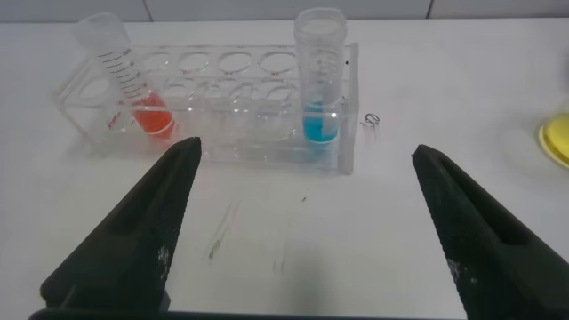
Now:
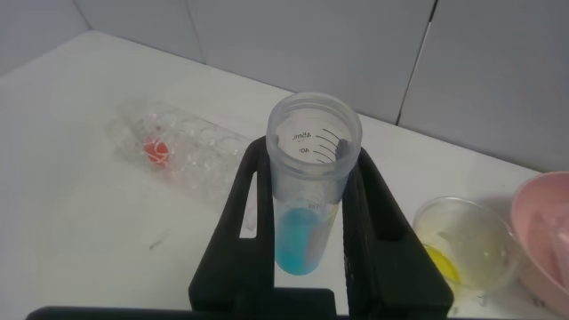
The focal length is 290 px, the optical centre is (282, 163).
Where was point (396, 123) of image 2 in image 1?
[427, 16]
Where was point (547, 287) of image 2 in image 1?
out of view
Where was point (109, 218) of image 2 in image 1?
hidden
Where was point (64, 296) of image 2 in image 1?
out of view
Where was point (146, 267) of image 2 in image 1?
[220, 291]
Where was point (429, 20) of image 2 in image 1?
out of view
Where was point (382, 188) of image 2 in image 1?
on the gripper
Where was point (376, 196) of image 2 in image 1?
on the gripper
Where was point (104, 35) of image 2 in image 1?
out of view
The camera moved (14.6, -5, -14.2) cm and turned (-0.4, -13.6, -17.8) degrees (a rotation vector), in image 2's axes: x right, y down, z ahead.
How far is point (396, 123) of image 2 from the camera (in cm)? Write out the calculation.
Match in image 1: (427, 16)
Lens distortion: small
With the camera's turn undone = (427, 16) rotated by (0.4, 13.6, 17.8) degrees = (576, 58)
Parallax in x = 576 - 396 = 180 px
Pixels from centre = 576 - 282 = 294 px
Depth = (focal length * move right - pixels from centre * move ahead) / parallax = (290 * 14.6 - 294 * (-14.2)) / 180 = (4234 - (-4174.8)) / 180 = 8408.8 / 180 = 46.7 cm
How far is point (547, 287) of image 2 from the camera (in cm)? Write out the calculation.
Match in image 1: out of view, so can't triangulate
Depth: about 24.6 cm
